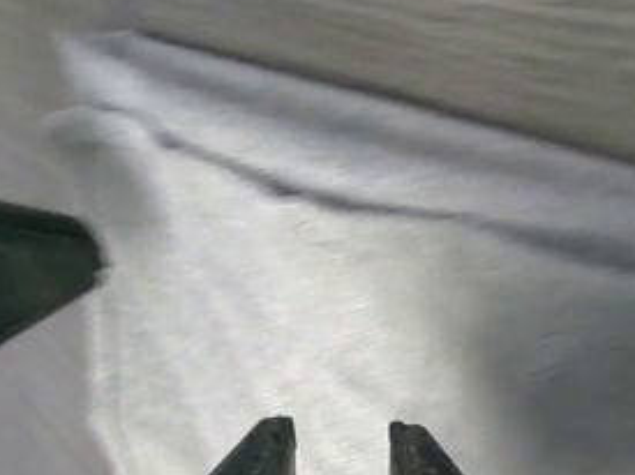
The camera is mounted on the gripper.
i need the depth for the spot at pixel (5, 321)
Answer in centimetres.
23.6 centimetres

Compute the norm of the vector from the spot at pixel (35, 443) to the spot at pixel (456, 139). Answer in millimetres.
375 millimetres

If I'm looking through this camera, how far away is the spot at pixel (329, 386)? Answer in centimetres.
20.9 centimetres

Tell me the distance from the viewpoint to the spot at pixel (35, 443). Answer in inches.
18.6 inches

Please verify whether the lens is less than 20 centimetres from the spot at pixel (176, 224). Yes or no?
No

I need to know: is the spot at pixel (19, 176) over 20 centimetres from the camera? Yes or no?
Yes

